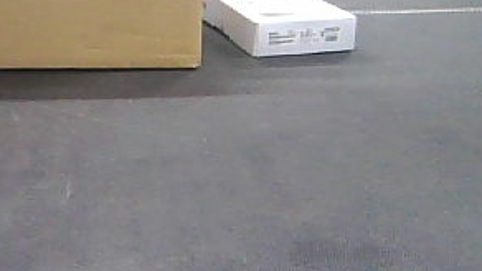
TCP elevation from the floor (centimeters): 18
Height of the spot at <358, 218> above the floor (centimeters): 0
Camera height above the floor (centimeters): 25
